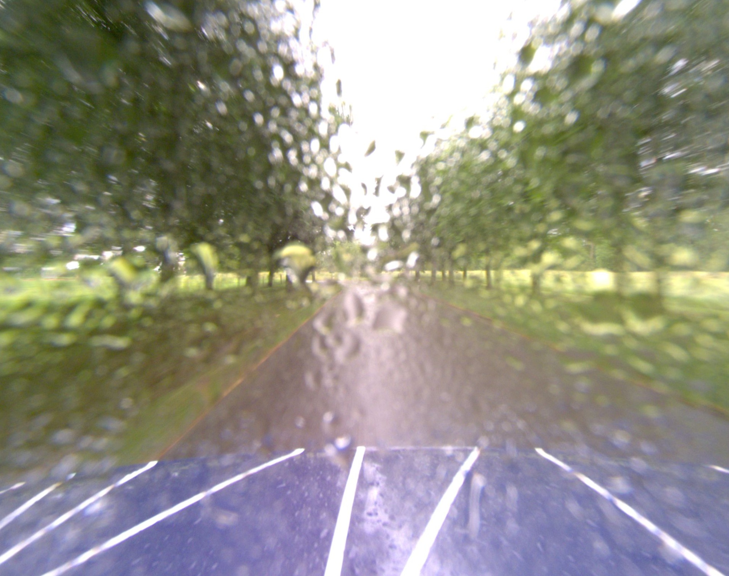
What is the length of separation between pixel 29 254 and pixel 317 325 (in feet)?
38.4

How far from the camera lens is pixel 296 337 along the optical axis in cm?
894

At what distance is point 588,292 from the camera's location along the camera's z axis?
27.4m

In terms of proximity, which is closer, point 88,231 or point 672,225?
point 672,225

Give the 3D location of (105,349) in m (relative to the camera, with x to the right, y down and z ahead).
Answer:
(-6.17, 1.45, 8.25)

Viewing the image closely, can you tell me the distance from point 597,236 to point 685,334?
1395 centimetres

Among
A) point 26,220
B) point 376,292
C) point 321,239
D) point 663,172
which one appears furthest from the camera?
point 321,239

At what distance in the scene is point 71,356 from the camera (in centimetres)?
761

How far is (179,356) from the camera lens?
8.25m

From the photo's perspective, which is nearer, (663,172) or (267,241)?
(663,172)

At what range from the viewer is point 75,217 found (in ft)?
56.4

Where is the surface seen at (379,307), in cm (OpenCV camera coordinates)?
(64, 85, 1542)

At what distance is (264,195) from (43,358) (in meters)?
14.3

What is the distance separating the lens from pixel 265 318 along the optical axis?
1457 centimetres

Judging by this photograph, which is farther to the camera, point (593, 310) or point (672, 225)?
point (593, 310)

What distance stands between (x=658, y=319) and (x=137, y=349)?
1720cm

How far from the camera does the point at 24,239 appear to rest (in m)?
12.7

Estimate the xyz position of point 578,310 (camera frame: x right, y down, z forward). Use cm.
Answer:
(965, 98, 1587)

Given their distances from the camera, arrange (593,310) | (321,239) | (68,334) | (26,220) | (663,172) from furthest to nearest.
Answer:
(321,239) → (593,310) → (663,172) → (26,220) → (68,334)

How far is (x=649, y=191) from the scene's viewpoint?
49.7 ft

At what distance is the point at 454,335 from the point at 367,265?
195ft

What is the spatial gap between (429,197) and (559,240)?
10460 millimetres

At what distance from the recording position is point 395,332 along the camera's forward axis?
9392mm
